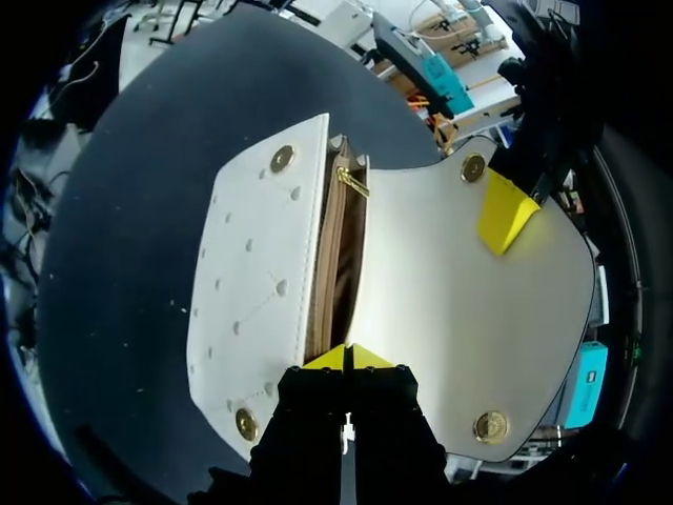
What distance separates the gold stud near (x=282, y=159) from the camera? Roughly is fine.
0.13 m

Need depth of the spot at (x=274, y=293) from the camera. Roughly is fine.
0.10 m

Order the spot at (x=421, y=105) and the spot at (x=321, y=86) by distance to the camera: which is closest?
the spot at (x=321, y=86)

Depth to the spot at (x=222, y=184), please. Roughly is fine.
0.16 m

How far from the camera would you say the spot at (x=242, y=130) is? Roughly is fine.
0.20 m

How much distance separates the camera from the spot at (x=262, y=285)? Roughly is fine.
0.11 m

